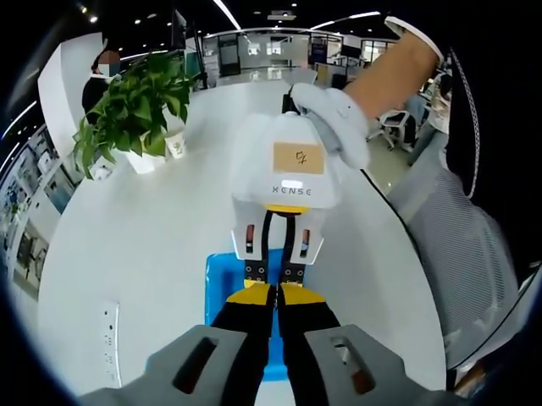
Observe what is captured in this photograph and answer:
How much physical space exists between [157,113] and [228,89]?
106.4cm

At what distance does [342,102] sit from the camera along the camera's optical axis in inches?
3.07

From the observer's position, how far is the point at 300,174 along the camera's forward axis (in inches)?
3.27

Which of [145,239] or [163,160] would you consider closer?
[145,239]

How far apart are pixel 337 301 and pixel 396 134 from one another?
247.5 cm

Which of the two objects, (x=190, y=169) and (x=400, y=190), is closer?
(x=400, y=190)

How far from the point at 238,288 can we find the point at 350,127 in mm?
246

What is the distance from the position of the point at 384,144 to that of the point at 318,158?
2.470 m

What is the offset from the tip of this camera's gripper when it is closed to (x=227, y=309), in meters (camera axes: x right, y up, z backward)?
(-0.025, 0.009, 0.044)

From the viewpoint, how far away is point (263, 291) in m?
0.101

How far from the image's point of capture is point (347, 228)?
304 millimetres

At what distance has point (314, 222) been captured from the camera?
0.157m

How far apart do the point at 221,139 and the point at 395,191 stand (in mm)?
527

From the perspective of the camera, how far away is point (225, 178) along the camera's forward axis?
1.339ft

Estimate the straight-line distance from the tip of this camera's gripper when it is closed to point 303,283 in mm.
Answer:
147

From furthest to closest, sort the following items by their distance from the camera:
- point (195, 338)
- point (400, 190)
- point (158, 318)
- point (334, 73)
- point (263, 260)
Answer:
point (334, 73) > point (400, 190) > point (158, 318) > point (263, 260) > point (195, 338)

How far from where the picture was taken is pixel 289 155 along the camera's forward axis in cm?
8.4

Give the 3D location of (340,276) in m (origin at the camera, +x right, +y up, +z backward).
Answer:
(0.102, -0.112, -0.247)

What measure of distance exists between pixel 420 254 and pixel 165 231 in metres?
0.527

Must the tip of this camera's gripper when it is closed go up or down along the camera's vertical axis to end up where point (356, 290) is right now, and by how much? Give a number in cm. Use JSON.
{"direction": "down", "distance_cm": 7.4}

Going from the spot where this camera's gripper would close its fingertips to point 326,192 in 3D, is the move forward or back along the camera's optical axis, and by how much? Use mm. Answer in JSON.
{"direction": "back", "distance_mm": 31}

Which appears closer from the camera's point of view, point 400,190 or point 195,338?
point 195,338

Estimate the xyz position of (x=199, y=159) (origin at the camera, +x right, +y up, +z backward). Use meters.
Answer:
(-0.212, 0.127, -0.469)

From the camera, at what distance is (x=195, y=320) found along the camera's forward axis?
0.203 metres

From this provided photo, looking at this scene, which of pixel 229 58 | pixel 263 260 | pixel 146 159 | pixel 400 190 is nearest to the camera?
pixel 263 260

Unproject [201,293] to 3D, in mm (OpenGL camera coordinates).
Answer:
(-111, -137, -233)

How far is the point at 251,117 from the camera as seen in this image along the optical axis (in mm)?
106
